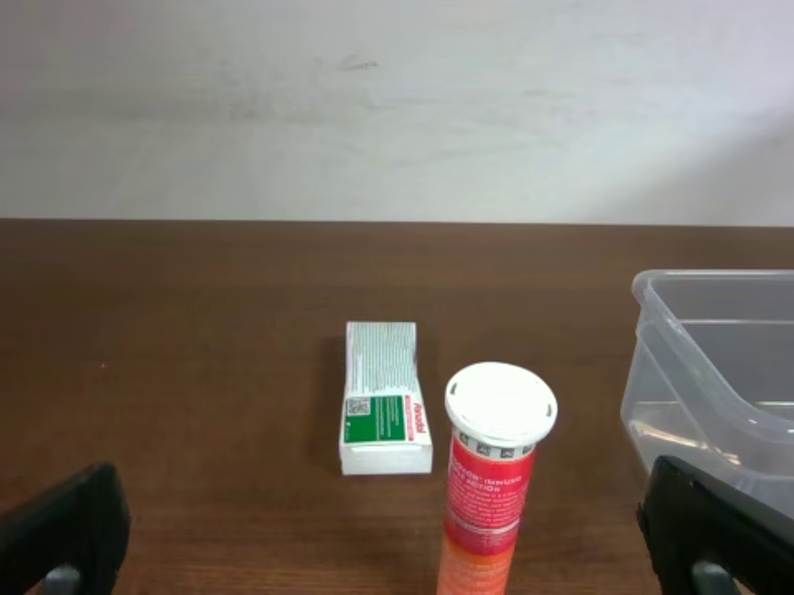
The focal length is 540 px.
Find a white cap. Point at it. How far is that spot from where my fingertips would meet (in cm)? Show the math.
Where the fingertips would meet: pixel (384, 488), depth ≈ 9.5 cm
White cap: pixel (500, 402), depth ≈ 16.2 cm
Ahead = object depth - fingertip depth = 16.2 - 9.5 = 6.7 cm
Right of the fingertips ≈ 3.4 cm
Down from the fingertips ≈ -0.2 cm
Total distance = sqrt(ahead^2 + right^2 + down^2) = sqrt(6.7^2 + 3.4^2 + (-0.2)^2) = 7.5 cm
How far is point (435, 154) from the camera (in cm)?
58.5
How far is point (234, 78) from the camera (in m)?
0.548
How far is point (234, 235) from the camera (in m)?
0.586
